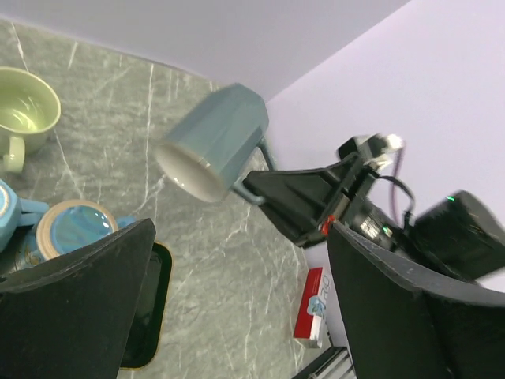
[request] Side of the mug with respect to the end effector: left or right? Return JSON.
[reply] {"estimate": "left"}
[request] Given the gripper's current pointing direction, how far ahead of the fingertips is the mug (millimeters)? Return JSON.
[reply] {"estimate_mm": 123}
